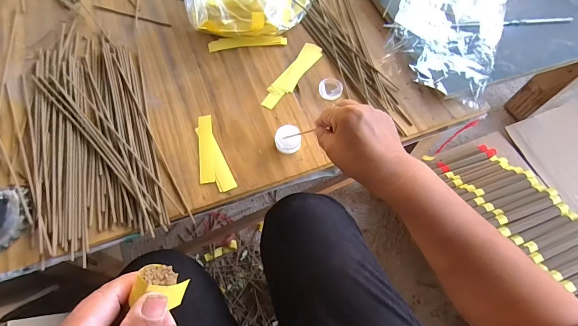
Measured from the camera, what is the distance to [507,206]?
0.780m

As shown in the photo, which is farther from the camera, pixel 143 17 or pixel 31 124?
pixel 143 17

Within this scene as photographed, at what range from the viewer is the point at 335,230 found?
405 millimetres

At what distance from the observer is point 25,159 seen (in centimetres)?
42.3

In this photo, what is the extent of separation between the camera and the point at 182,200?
406mm

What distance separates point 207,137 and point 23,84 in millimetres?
315

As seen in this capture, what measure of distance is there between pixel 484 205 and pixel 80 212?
79.9cm

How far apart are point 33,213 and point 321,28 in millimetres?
515

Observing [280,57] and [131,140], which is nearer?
[131,140]

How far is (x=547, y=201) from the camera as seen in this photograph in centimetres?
70.6

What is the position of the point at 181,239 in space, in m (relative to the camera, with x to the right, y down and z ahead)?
(-0.287, 0.202, 0.809)

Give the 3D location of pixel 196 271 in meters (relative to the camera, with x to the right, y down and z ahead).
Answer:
(-0.133, 0.155, 0.436)

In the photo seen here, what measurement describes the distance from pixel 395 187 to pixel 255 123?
0.254 meters

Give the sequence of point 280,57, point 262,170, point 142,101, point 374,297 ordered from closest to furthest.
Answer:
point 374,297, point 262,170, point 142,101, point 280,57

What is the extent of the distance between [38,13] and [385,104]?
25.46 inches

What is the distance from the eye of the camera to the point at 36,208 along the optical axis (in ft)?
1.285

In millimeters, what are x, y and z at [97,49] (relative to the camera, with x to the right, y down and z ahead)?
(-328, -193, 519)

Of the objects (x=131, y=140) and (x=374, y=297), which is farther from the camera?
(x=131, y=140)

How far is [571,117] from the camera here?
0.924m

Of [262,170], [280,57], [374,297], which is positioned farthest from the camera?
[280,57]

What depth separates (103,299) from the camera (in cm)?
17.5

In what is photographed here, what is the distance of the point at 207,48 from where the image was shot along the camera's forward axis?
53.0cm

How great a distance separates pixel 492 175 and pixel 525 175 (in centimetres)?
7.9
